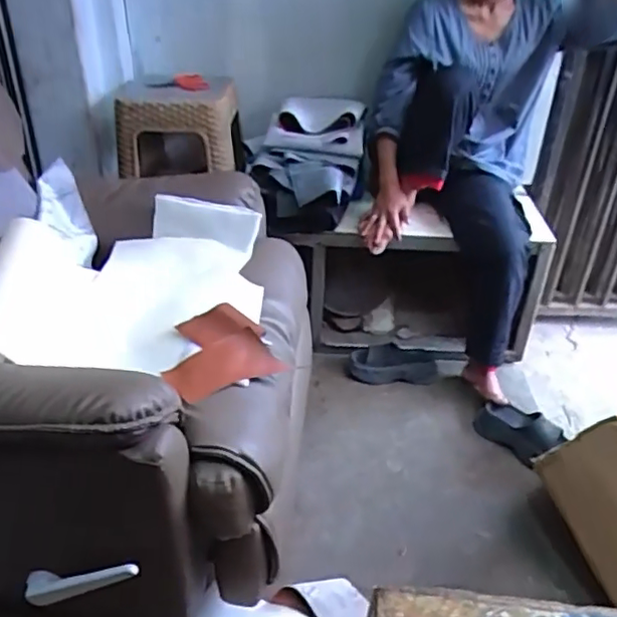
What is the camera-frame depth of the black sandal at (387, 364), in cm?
169.2
